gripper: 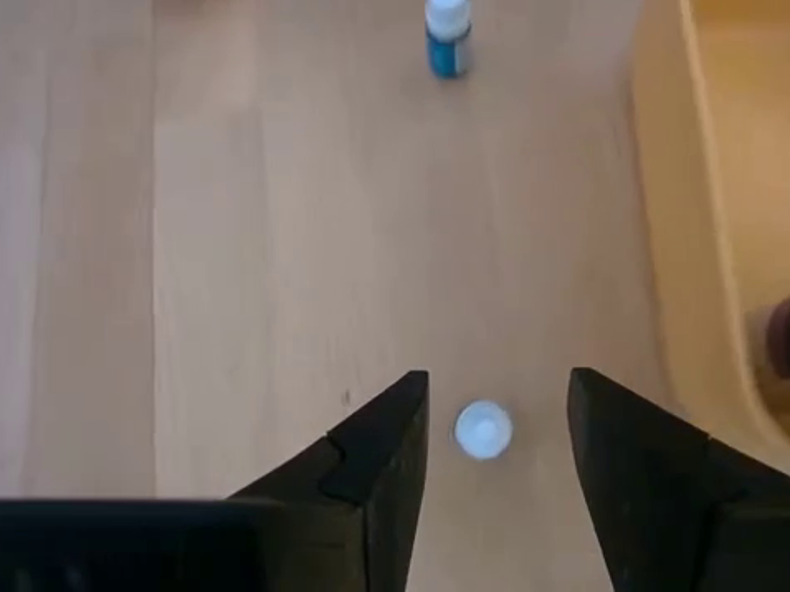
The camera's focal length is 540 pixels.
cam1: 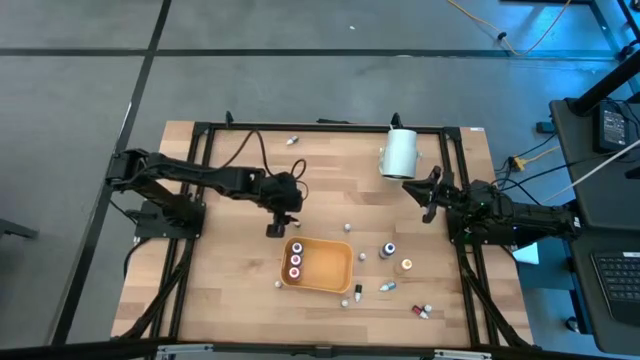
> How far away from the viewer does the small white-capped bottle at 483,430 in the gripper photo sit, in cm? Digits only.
16.2
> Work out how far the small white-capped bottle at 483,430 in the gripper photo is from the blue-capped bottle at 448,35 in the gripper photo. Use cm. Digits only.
15.5
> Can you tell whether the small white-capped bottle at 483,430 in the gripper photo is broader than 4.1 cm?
no
